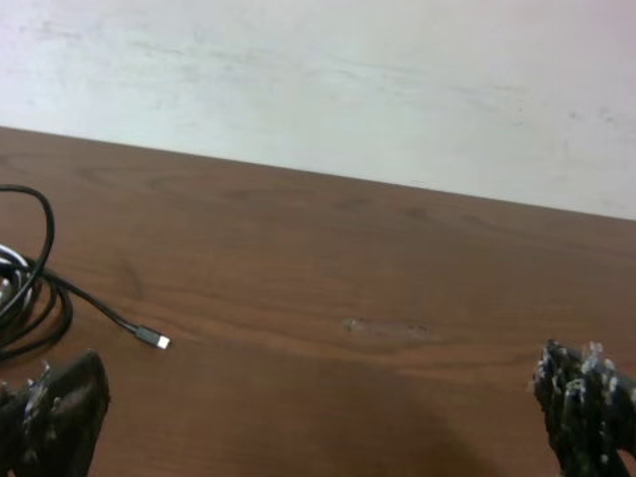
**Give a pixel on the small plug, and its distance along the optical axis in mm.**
<155, 339>, 318 mm

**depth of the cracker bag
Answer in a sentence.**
I can't answer that: there isn't a cracker bag in the photo.

